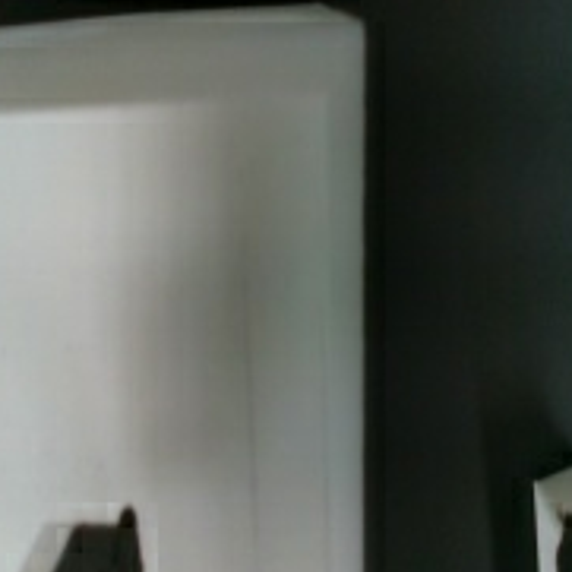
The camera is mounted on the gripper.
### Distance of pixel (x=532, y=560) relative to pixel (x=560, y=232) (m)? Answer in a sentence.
That's roughly 0.081 m.

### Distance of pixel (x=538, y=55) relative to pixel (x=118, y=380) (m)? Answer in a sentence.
That's roughly 0.169 m.

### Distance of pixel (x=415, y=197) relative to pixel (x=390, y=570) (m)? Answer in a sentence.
That's roughly 0.090 m.

